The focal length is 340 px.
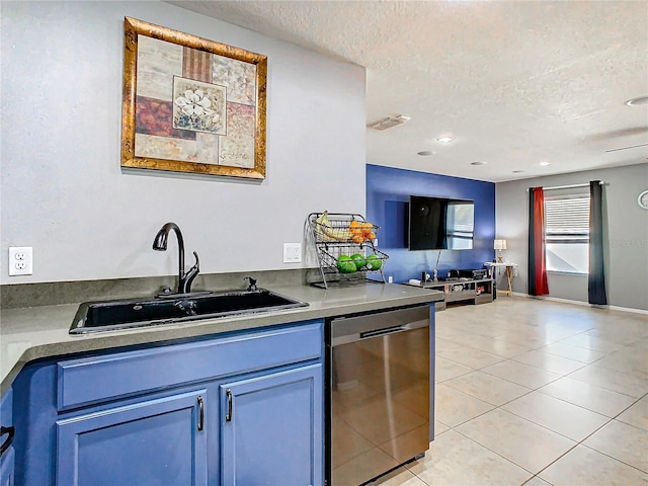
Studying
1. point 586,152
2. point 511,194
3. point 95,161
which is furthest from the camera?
point 511,194

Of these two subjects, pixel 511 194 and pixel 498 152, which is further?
pixel 511 194

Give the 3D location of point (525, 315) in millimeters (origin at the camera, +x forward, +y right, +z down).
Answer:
(5406, 3215, 1152)

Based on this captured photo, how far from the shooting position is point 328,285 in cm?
208

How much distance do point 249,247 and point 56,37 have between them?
1.26 metres

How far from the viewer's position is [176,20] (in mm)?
1716

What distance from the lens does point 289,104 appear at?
2.03 m

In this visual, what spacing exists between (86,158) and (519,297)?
7.62 m

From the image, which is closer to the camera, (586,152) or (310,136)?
(310,136)

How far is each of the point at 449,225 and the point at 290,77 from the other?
16.7ft

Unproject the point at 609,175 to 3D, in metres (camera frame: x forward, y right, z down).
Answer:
(5.80, 4.87, -1.15)

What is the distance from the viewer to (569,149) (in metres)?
4.54

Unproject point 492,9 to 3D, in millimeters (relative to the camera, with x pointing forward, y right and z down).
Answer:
(1719, 853, -1181)

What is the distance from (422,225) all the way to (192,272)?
16.5 ft

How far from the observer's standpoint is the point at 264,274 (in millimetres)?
1977

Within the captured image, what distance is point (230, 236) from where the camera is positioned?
6.14 feet

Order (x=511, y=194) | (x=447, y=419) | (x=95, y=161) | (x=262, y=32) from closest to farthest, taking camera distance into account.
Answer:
1. (x=95, y=161)
2. (x=262, y=32)
3. (x=447, y=419)
4. (x=511, y=194)

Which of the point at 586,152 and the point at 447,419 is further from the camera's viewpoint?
the point at 586,152

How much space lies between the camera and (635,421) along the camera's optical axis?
230 centimetres

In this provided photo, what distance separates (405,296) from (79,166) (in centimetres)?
163

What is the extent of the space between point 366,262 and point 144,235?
4.04 ft

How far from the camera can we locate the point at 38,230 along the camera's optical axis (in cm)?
144

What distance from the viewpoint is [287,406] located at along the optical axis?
1.38 metres
